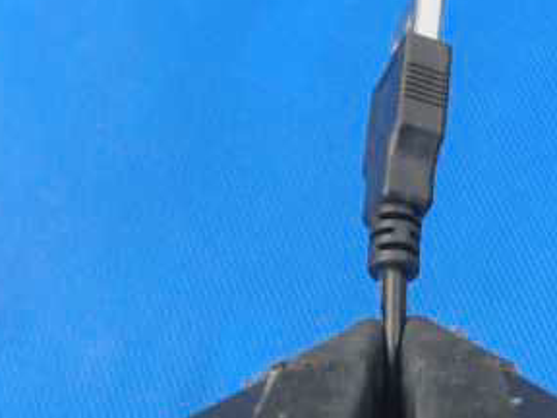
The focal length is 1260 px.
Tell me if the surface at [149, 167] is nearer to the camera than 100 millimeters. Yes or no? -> No.
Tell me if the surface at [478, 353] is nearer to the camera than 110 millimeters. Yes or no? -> No.
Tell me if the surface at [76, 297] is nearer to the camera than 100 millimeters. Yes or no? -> No.
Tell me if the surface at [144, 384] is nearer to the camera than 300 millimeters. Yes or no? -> Yes.
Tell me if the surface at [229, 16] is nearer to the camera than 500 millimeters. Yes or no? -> Yes.
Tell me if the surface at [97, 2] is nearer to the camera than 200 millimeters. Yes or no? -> No.
